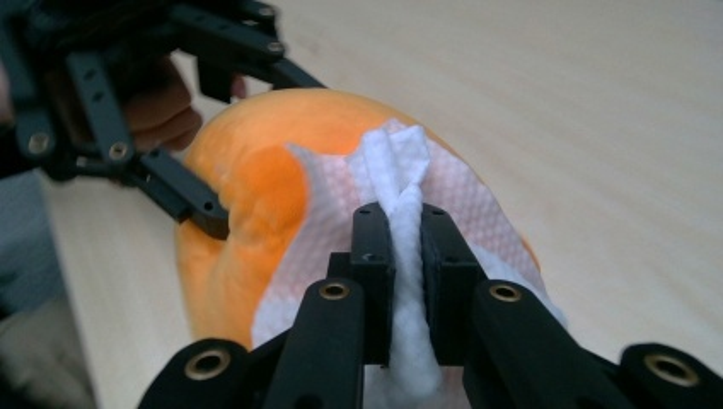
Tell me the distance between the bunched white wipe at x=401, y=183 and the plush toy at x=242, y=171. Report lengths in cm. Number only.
4.9
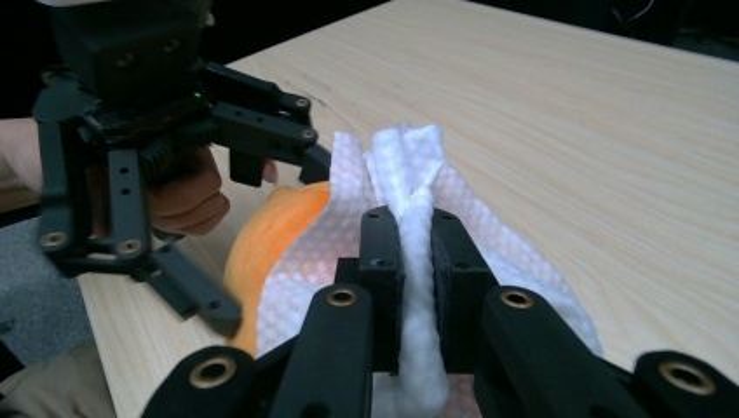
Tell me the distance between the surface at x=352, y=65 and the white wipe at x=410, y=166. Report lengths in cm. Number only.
37.4
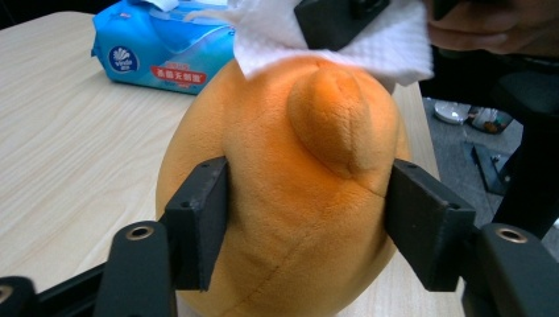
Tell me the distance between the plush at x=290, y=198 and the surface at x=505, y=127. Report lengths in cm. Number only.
181.0
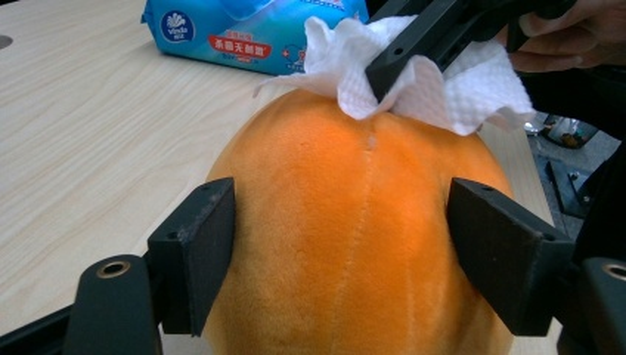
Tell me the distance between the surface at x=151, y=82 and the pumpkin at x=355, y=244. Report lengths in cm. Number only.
28.1
